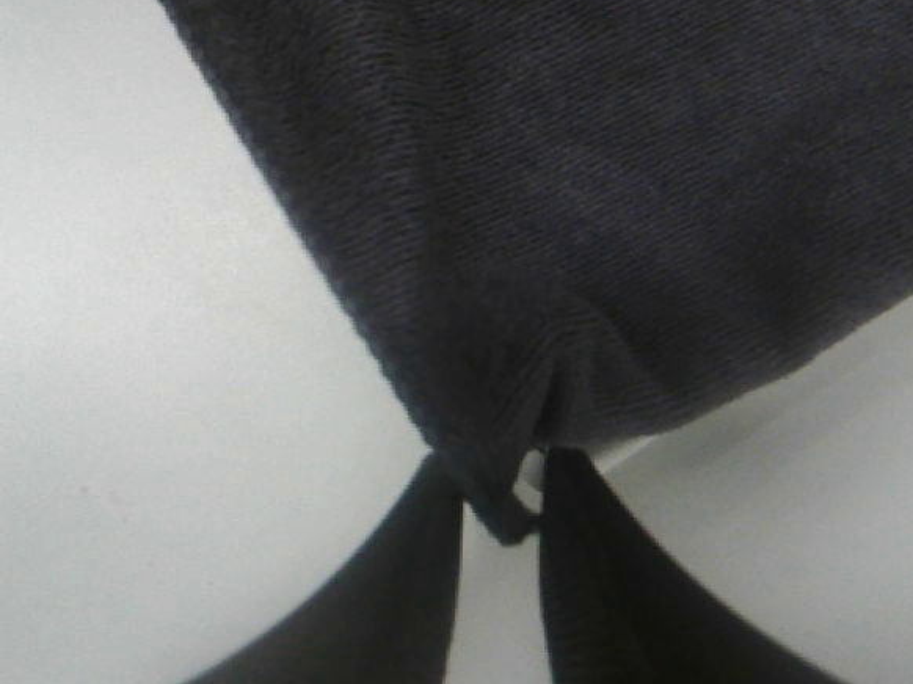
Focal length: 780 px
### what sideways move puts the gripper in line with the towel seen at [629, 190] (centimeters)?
The left/right gap between the gripper fingers and the towel seen at [629, 190] measures 2.2cm to the right.

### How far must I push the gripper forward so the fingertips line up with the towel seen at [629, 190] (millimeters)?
Moving straight along its axis, the tool tip reaches the level of the towel seen at [629, 190] after 28mm.

